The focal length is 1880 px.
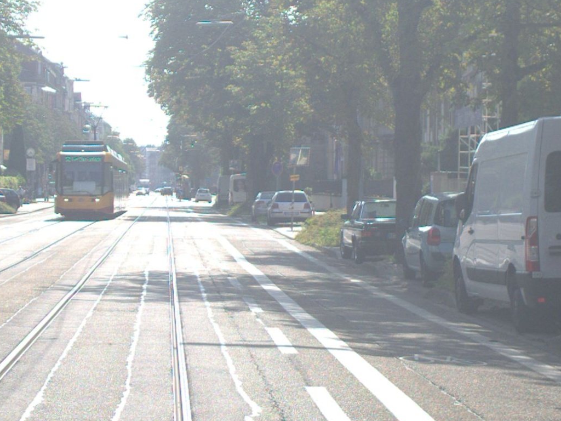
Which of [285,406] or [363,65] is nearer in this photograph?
[285,406]

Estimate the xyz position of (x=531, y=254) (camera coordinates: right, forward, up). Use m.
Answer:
(2.88, 21.77, -0.51)

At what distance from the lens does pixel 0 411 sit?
40.6 feet

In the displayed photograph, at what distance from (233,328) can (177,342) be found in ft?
7.67

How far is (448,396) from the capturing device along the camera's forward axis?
14022 millimetres

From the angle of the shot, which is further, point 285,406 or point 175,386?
point 175,386

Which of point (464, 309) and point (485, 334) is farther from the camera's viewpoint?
point (464, 309)

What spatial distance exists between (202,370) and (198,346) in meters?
2.43

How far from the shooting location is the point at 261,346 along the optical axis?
18.0m

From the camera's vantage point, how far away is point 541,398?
1431 centimetres

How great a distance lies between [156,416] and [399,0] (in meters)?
23.1

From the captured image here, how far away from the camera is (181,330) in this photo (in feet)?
64.5

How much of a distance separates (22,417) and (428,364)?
531 cm

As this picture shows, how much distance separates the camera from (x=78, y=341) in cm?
1803

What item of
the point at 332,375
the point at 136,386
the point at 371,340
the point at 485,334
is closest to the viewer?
the point at 136,386

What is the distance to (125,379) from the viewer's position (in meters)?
14.5

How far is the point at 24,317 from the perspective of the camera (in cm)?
2105

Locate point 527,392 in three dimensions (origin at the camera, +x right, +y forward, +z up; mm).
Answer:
(1918, 14685, -1399)

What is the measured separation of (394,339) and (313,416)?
7.15 m

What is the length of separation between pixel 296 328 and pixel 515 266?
3558 mm

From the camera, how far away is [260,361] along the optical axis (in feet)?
53.2

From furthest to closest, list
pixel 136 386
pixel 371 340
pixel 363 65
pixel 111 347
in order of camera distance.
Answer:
pixel 363 65 → pixel 371 340 → pixel 111 347 → pixel 136 386

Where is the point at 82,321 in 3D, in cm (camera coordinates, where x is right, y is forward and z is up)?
(-218, 2067, -122)
